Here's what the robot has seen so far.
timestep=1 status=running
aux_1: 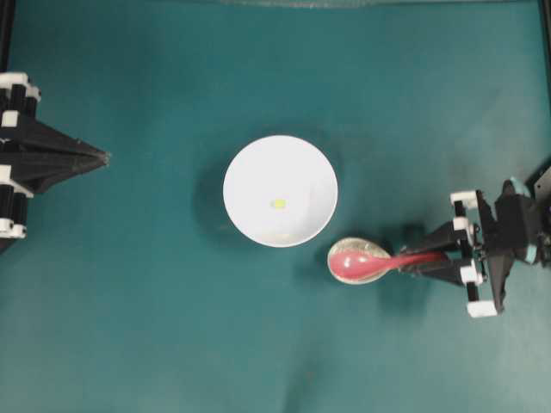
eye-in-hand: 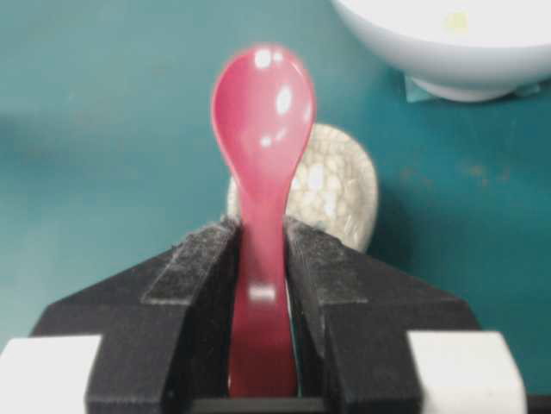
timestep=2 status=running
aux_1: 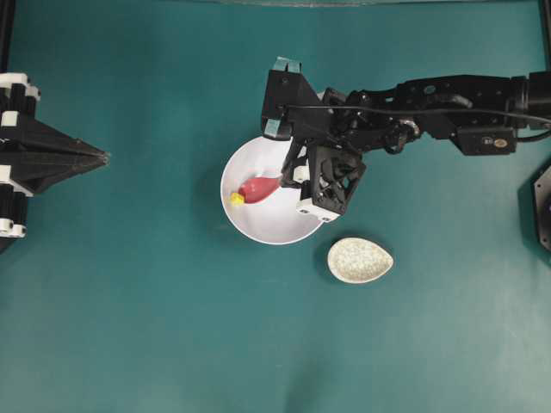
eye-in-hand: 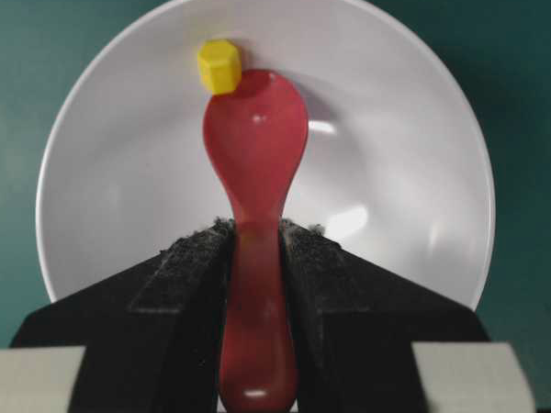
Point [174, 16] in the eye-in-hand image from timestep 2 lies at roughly 7.6 in from the camera.
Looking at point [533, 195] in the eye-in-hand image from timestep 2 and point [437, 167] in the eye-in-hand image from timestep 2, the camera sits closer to point [437, 167] in the eye-in-hand image from timestep 2.
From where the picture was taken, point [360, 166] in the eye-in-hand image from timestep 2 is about 9.4 in away.
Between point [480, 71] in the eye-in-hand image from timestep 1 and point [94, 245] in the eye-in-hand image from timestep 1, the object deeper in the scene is point [94, 245] in the eye-in-hand image from timestep 1.
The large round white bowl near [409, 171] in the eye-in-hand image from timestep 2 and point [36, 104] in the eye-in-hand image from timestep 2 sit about 6.9 in from each other.
